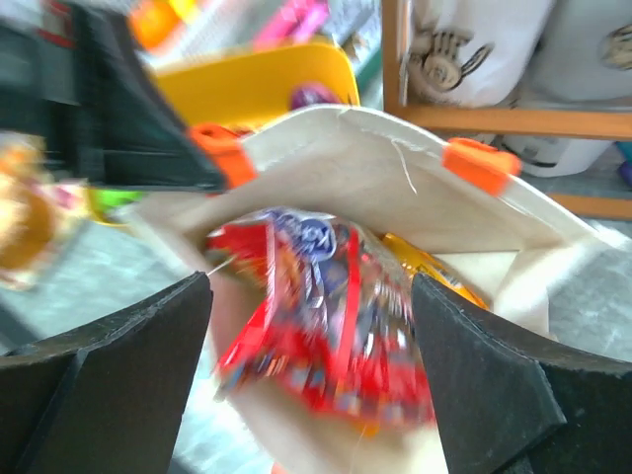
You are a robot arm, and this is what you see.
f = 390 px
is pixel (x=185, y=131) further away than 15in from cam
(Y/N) N
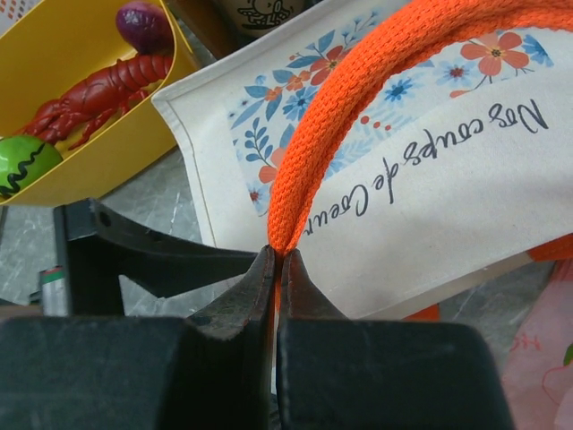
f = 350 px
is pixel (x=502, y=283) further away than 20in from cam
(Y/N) N
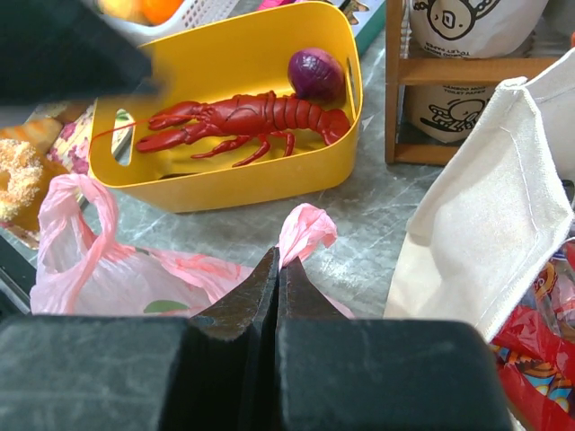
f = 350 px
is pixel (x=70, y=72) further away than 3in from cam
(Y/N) Y
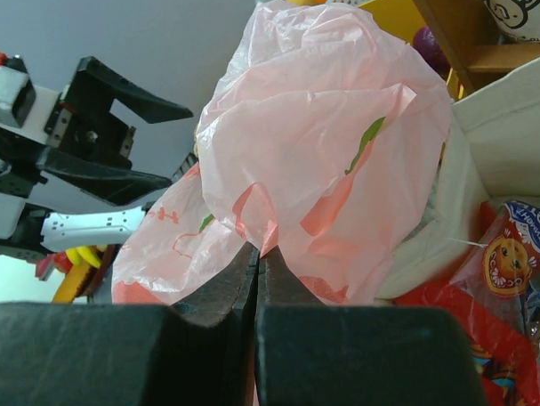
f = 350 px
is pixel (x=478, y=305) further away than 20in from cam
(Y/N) N
